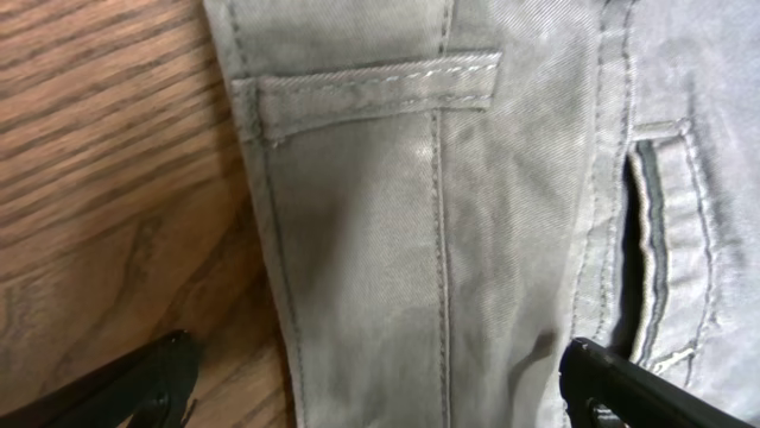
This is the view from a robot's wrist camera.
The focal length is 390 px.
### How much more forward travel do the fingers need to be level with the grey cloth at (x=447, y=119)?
30 mm.

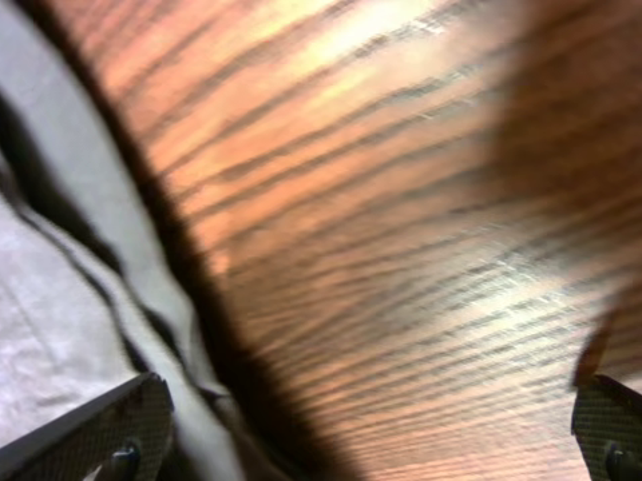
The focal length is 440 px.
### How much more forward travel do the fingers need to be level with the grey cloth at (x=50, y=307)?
27 mm.

